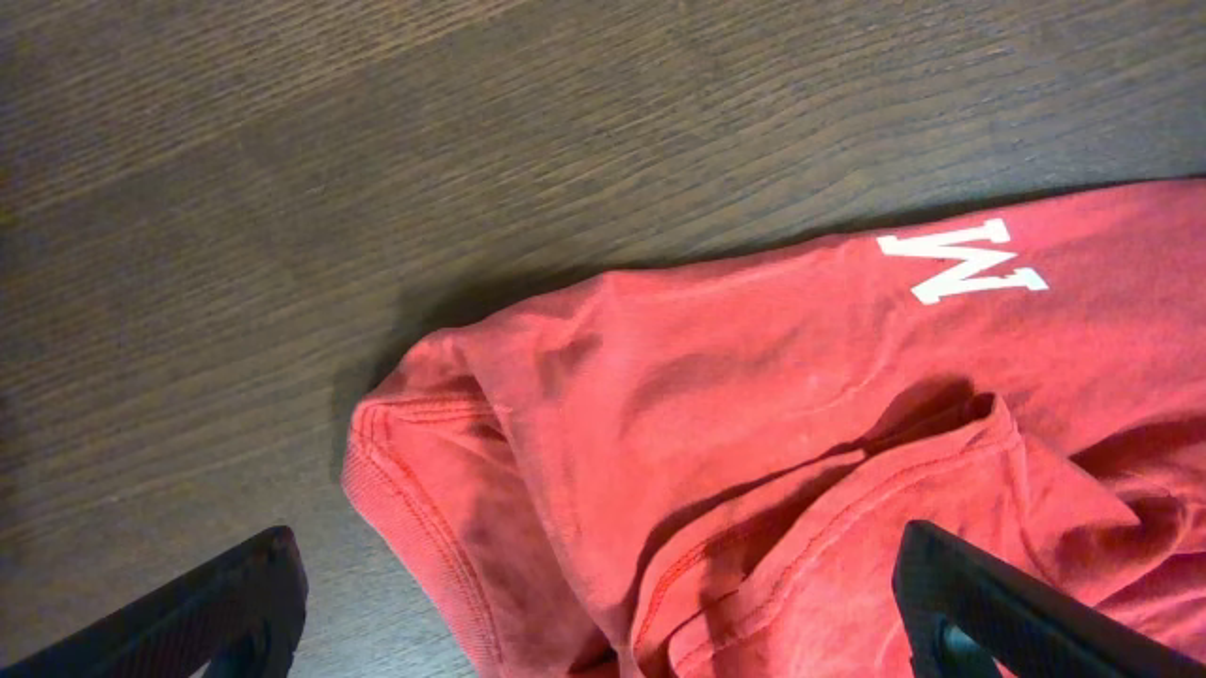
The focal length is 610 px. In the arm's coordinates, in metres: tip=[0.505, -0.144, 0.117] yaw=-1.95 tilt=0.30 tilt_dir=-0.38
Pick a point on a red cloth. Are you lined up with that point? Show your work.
Red cloth: pixel (651, 454)
Where the gripper would land: (601, 397)
Gap right in the image: about 0.016 m
Gap up in the image: about -0.022 m
Image right, in the arm's axes = (cos(yaw), sin(yaw)) = (cos(-1.95), sin(-1.95)) = (-0.370, -0.929)
Image up, in the arm's axes = (-sin(yaw), cos(yaw)) = (0.929, -0.370)
Move = gap right * image right + gap up * image up = 0.016 * (-0.370, -0.929) + (-0.022) * (0.929, -0.370) = (-0.026, -0.007) m
Goal = tip + move = (0.505, -0.144) + (-0.026, -0.007) = (0.479, -0.151) m
Distance to move = sqrt((-0.026)^2 + (-0.007)^2) = 0.027 m
Lined up (within 0.02 m)? 0.027 >= 0.02, so no
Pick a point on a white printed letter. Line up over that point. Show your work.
White printed letter: pixel (935, 245)
Where the gripper would land: (601, 397)
Gap right in the image: about 0.108 m
Gap up in the image: about 0.048 m
Image right, in the arm's axes = (cos(yaw), sin(yaw)) = (cos(-1.95), sin(-1.95)) = (-0.370, -0.929)
Image up, in the arm's axes = (-sin(yaw), cos(yaw)) = (0.929, -0.370)
Move = gap right * image right + gap up * image up = 0.108 * (-0.370, -0.929) + 0.048 * (0.929, -0.370) = (0.005, -0.118) m
Goal = tip + move = (0.505, -0.144) + (0.005, -0.118) = (0.510, -0.262) m
Distance to move = sqrt(0.005^2 + (-0.118)^2) = 0.118 m
Lined up to begin with (within 0.02 m)? 0.118 >= 0.02, so no
